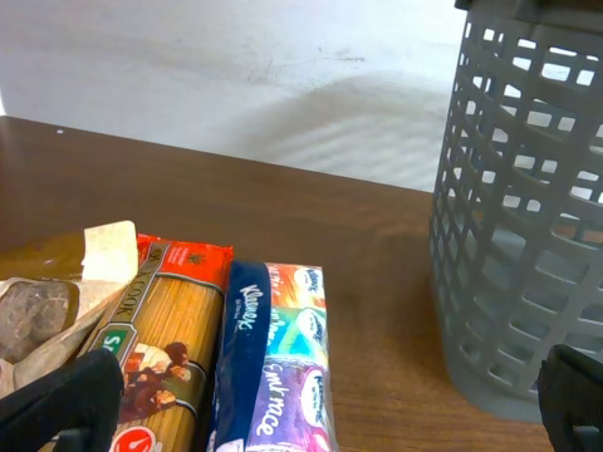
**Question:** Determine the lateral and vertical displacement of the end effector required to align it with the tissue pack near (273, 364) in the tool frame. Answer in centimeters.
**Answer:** 3.9 centimeters left, 9.9 centimeters down

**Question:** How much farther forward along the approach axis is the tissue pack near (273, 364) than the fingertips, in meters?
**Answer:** 0.101 meters

